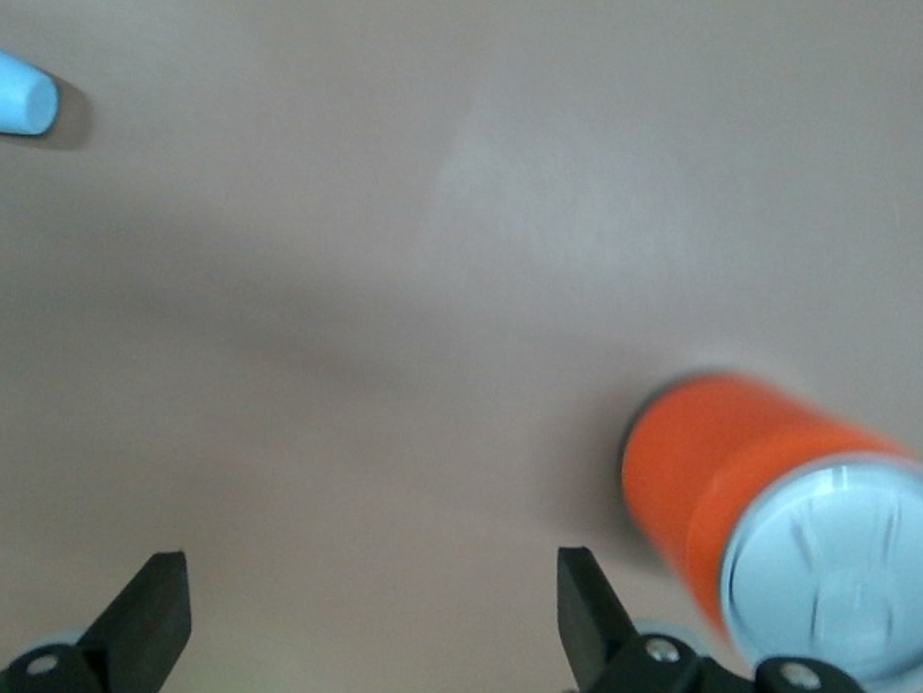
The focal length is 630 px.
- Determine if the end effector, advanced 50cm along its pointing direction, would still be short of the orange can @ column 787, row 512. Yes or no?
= No.
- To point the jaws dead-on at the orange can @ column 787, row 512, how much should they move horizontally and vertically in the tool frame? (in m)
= right 0.246 / down 0.080
